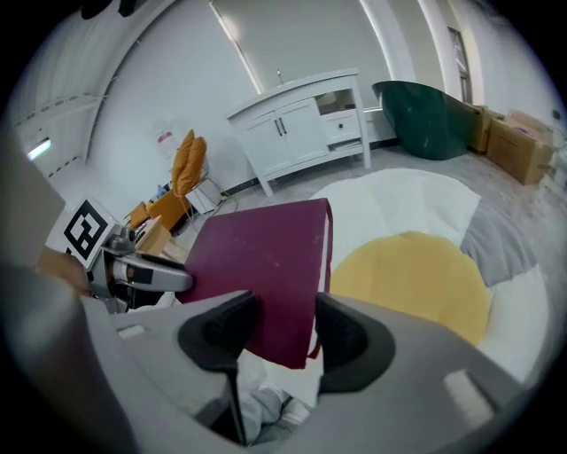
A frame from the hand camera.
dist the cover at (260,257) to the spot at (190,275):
0.098 metres
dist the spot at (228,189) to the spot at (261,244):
1.853 metres
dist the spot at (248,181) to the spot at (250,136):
0.792 metres
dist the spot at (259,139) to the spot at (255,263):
1.057 metres
